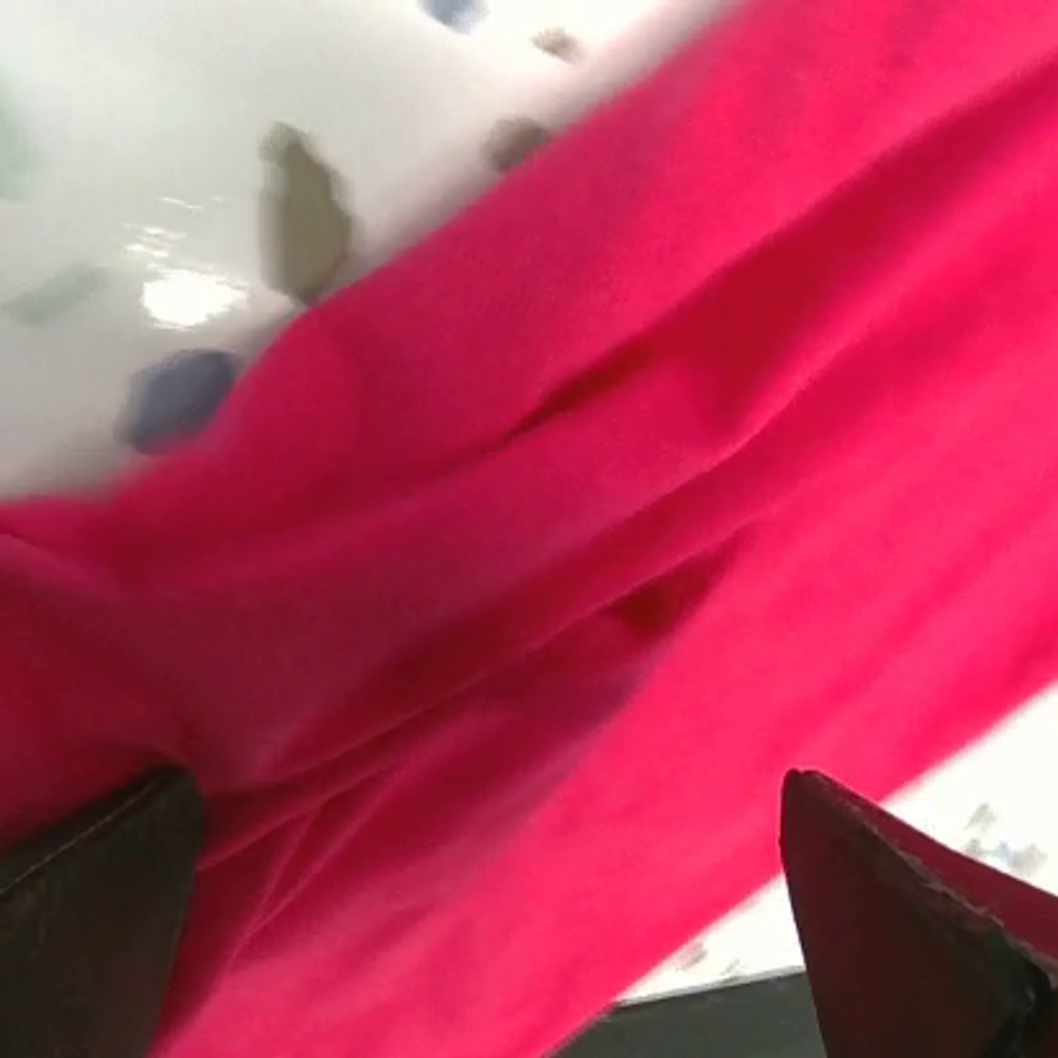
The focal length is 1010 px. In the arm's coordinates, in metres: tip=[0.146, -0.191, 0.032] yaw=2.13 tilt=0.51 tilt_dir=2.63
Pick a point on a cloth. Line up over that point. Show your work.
Cloth: at (851, 383)
Spot straight below the gripper: (455, 744)
Gap right in the picture ≈ 0.073 m
Gap up in the picture ≈ 0.045 m
Picture right, in the arm's axes = (cos(yaw), sin(yaw)) = (cos(2.13), sin(2.13)) = (-0.531, 0.848)
Picture up, in the arm's axes = (-sin(yaw), cos(yaw)) = (-0.848, -0.531)
Move = gap right · picture right + gap up · picture up = 0.073 · (-0.531, 0.848) + 0.045 · (-0.848, -0.531) = (-0.077, 0.038) m
Target = tip + move = (0.146, -0.191) + (-0.077, 0.038) = (0.069, -0.153) m
Distance to move = √((-0.077)² + 0.038²) = 0.086 m
Already lined up (within 0.02 m)? 0.086 ≥ 0.02, so no
